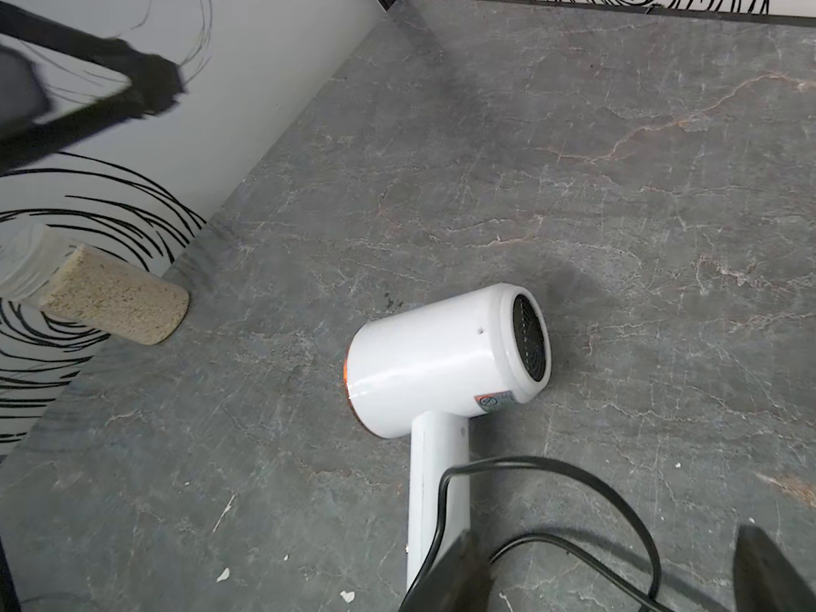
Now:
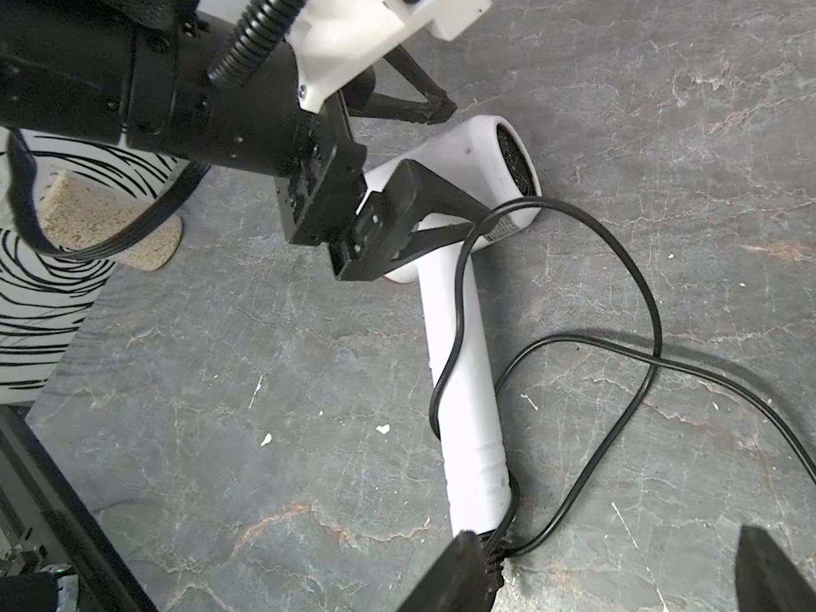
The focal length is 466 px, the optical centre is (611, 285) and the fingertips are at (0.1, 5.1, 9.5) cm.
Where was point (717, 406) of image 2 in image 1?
out of view
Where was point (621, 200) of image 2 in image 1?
[632, 386]
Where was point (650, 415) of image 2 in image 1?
out of view
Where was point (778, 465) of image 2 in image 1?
out of view
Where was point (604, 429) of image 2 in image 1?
out of view
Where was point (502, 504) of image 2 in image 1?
out of view
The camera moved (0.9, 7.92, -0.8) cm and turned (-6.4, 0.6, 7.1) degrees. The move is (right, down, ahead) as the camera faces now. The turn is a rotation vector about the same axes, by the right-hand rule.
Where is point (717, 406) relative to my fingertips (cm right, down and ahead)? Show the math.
In image 1: out of view, so can't triangulate
Depth by eye ≈ 25.4 cm
Right of the camera ≈ 5.8 cm
Down from the camera ≈ 6.1 cm
Offset = (right, down, depth) - fingertips = (5.8, 6.1, 25.4) - (0.1, 5.1, 9.5) = (5.7, 1.0, 15.9) cm
If I closed now, would that point be between the fingertips? no
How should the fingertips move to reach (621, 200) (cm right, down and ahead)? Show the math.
In image 1: (632, 386)
Lens distortion: small, but non-square pixels can throw off triangulation
Depth by eye ≈ 31.6 cm
Right of the camera ≈ 0.7 cm
Down from the camera ≈ -5.3 cm
Offset = (right, down, depth) - fingertips = (0.7, -5.3, 31.6) - (0.1, 5.1, 9.5) = (0.6, -10.4, 22.1) cm
If I closed now, would that point be between the fingertips? no
